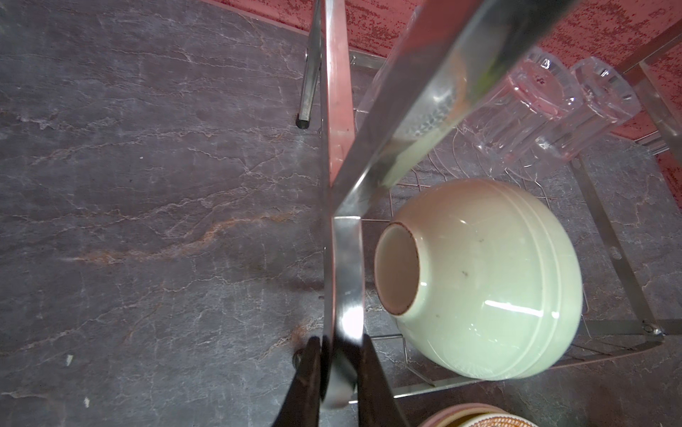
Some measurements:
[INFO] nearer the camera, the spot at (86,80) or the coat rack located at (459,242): no coat rack in view
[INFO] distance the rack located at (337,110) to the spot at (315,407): 3.9 inches
